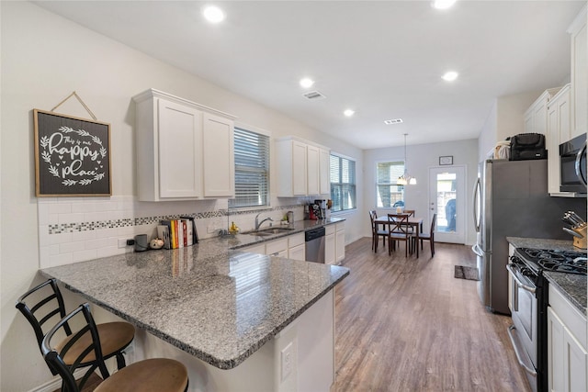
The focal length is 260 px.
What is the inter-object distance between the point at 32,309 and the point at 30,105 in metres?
1.36

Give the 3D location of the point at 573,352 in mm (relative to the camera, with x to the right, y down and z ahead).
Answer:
(1406, 790, 1315)

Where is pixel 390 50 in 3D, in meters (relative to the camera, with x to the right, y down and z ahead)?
(0.90, -1.35, 2.42)

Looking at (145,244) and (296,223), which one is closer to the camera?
(145,244)

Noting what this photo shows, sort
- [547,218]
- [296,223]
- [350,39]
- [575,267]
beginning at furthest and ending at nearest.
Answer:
1. [296,223]
2. [547,218]
3. [350,39]
4. [575,267]

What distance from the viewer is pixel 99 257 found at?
2119 mm

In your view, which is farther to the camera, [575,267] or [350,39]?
[350,39]

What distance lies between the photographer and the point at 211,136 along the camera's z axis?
2771 mm

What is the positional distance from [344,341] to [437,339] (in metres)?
0.88

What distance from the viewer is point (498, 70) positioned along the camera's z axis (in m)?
2.82

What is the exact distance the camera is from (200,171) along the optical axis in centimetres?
267

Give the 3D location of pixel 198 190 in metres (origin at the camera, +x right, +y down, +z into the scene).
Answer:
(-0.96, -0.06, 2.64)

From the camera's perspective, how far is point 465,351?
230cm

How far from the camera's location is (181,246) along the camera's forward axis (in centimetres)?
251

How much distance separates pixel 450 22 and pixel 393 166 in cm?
591

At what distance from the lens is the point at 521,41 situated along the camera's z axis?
7.54 feet

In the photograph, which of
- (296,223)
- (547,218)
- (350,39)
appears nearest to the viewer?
(350,39)

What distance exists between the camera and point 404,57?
255cm

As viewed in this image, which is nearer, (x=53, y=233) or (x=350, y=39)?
(x=53, y=233)

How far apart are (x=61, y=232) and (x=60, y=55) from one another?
51.9 inches

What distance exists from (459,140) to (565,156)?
5017mm

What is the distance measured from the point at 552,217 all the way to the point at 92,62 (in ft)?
14.6

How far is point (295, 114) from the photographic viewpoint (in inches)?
173
